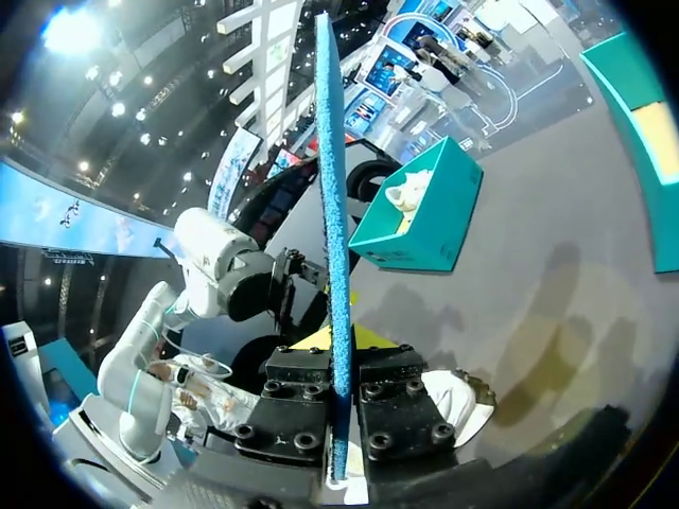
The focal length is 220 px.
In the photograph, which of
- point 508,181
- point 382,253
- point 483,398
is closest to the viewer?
point 483,398

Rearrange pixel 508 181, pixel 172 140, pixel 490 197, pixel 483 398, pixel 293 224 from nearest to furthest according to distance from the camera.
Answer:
pixel 483 398 < pixel 508 181 < pixel 490 197 < pixel 293 224 < pixel 172 140

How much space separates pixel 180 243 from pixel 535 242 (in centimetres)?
62.4

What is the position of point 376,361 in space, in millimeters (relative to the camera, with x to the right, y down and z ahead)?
(12, 44, 76)

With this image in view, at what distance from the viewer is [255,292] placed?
267mm

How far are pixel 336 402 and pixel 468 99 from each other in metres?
5.769

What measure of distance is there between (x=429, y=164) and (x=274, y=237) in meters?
2.227

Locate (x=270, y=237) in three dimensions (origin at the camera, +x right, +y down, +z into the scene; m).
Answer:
(-0.928, -0.095, 2.710)

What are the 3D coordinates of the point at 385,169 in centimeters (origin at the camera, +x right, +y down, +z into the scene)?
(55.1, -100.7, 285.4)

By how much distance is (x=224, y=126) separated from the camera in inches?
221.40

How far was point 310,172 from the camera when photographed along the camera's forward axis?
276.3cm

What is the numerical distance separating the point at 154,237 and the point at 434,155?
300.30 inches

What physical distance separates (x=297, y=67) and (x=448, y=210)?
8.532 metres

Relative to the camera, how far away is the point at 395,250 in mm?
510

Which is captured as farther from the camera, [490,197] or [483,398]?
[490,197]

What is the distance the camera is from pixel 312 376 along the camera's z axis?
7.1 centimetres

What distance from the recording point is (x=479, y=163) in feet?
1.725

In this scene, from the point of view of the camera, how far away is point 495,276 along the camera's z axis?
31.6 centimetres

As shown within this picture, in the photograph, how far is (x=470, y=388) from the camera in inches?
7.69

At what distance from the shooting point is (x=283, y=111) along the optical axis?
6.907 metres

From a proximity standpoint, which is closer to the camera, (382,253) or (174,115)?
(382,253)

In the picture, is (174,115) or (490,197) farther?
(174,115)

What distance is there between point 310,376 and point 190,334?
2.930 metres
